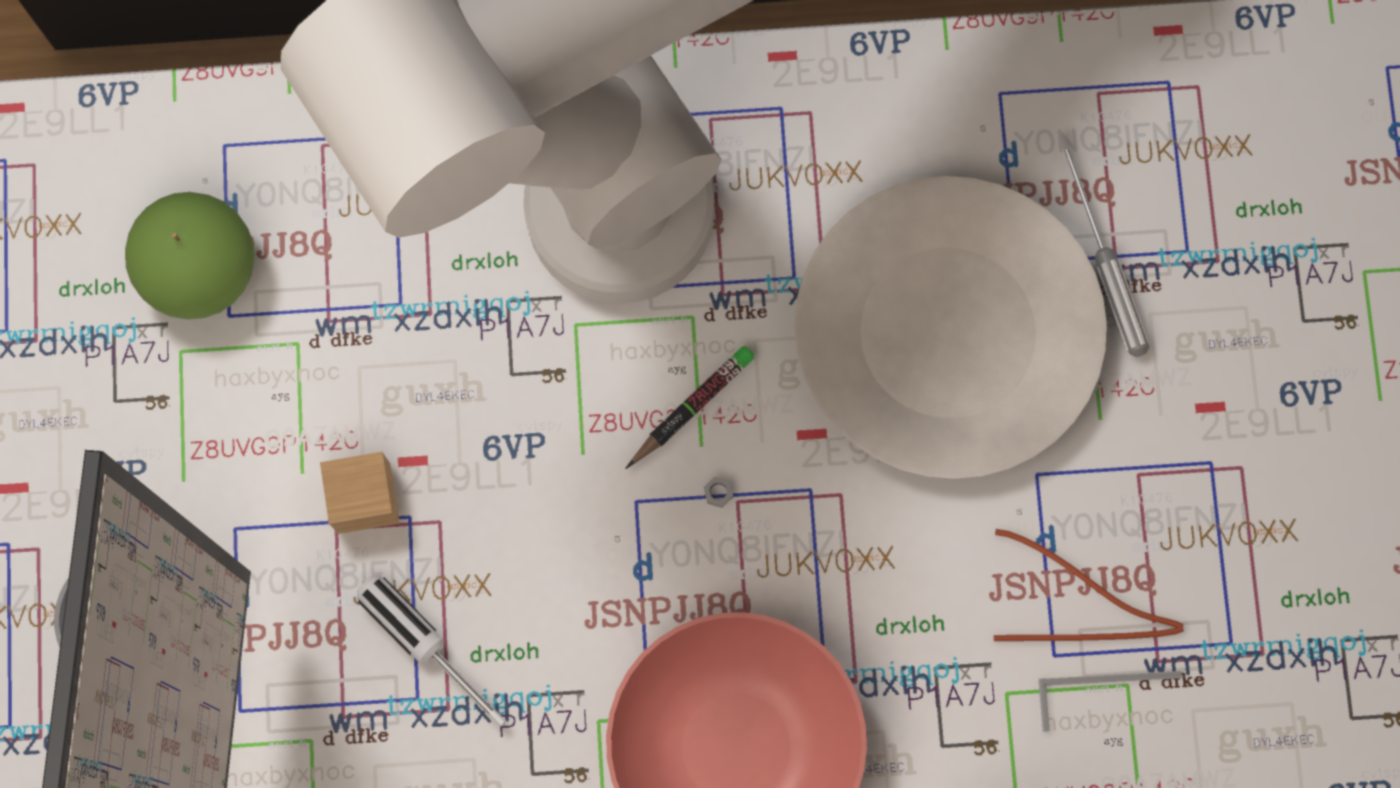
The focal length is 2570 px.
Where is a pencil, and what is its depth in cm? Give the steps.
Position in the image: (694, 403)
Opposite edges: (625, 468), (750, 350)
Apparent span = √((750 − 625)² + (468 − 350)²) = 172 px
Physical span ≈ 10.6 cm
Distance from the camera = focal length × physical span / apparent span = 2570 × 10.6 / 172 = 158.4 cm
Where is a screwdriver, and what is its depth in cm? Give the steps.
Position in the image: (1113, 280)
Opposite edges: (1061, 135), (1141, 355)
Apparent span = √((1141 − 1061)² + (355 − 135)²) = 234 px
Physical span ≈ 14.9 cm
Distance from the camera = focal length × physical span / apparent span = 2570 × 14.9 / 234 = 163.6 cm
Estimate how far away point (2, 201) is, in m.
1.615
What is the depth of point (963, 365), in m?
1.581
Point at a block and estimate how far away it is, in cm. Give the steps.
Position in the image: (359, 492)
Opposite edges: (353, 456), (365, 528)
Apparent span = √((365 − 353)² + (528 − 456)²) = 73 px
Physical span ≈ 4.4 cm
Distance from the camera = focal length × physical span / apparent span = 2570 × 4.4 / 73 = 154.9 cm
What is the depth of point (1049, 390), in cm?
156.9
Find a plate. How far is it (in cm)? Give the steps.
Position in the image: (950, 327)
Opposite edges: (841, 218), (1059, 436)
Apparent span = √((1059 − 841)² + (436 − 218)²) = 308 px
Physical span ≈ 18.9 cm
Distance from the camera = focal length × physical span / apparent span = 2570 × 18.9 / 308 = 157.7 cm
